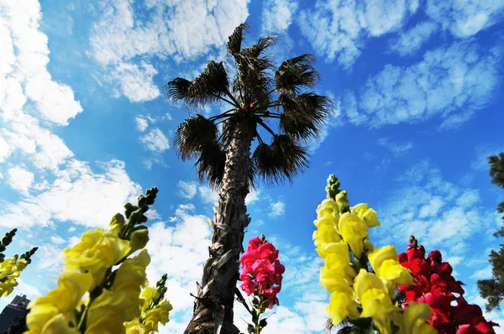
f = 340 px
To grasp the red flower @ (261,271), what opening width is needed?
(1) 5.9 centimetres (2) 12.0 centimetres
(1)
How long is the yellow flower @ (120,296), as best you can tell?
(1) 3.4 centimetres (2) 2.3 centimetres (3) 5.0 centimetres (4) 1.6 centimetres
(3)
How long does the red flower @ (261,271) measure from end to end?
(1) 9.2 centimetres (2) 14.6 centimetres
(1)
